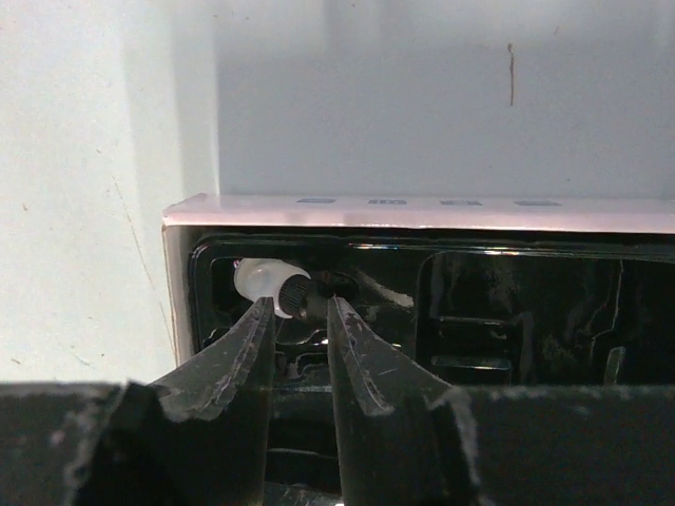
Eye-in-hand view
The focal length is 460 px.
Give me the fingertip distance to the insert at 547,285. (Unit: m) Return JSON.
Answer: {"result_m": 0.118}
